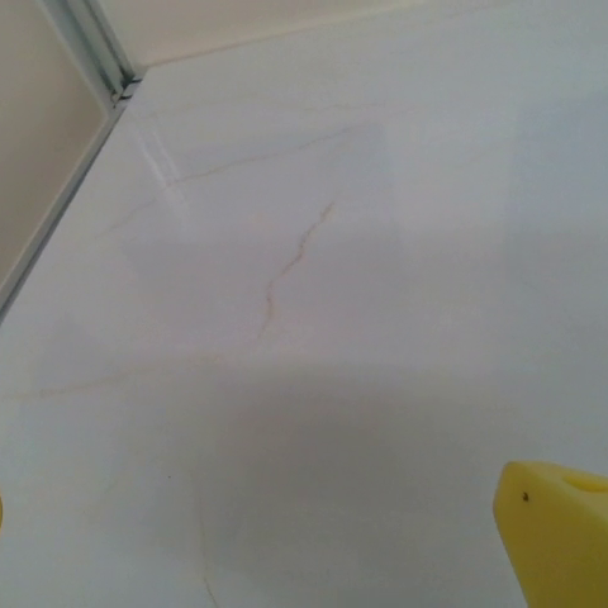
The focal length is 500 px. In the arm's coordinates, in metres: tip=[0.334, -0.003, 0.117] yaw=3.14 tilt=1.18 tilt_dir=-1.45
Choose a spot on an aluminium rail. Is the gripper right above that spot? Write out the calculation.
Aluminium rail: pixel (22, 260)
Where the gripper would land: (338, 598)
Offset right in the image ≈ -0.227 m
Offset up in the image ≈ 0.258 m
Image right, in the arm's axes = (cos(yaw), sin(yaw)) = (cos(3.14), sin(3.14)) = (-1.000, 0.002)
Image up, in the arm's axes = (-sin(yaw), cos(yaw)) = (-0.002, -1.000)
Move = offset right * image right + offset up * image up = -0.227 * (-1.000, 0.002) + 0.258 * (-0.002, -1.000) = (0.226, -0.258) m
Goal = tip + move = (0.334, -0.003) + (0.226, -0.258) = (0.560, -0.261) m
Length of the move = sqrt(0.226^2 + (-0.258)^2) = 0.343 m
Lined up (within 0.02 m)? 0.343 >= 0.02, so no
